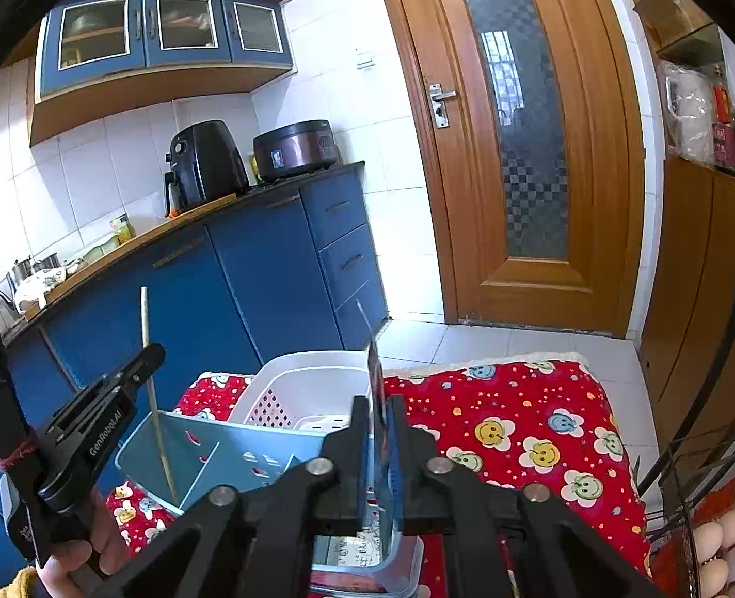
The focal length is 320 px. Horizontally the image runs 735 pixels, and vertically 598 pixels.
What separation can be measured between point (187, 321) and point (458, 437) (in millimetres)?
649

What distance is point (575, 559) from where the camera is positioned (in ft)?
0.128

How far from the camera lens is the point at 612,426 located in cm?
22.2

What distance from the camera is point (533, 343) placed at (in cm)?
119.8

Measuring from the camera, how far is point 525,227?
43.31 inches

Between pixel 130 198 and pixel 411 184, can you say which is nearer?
pixel 130 198

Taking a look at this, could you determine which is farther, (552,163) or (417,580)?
(552,163)

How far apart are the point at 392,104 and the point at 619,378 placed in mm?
1374

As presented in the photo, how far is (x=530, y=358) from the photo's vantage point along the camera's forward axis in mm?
332

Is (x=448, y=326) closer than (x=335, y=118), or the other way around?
(x=335, y=118)

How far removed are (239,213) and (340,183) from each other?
1.659 feet

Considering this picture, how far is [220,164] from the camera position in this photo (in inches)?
34.54

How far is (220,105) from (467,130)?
3.588 ft

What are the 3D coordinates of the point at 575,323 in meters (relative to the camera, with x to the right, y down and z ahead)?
(0.890, 0.089, 1.143)

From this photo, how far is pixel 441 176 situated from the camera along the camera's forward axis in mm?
1154

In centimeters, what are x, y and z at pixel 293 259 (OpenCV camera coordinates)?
(-23.4, -12.8, 98.9)

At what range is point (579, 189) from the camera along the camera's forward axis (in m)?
0.918
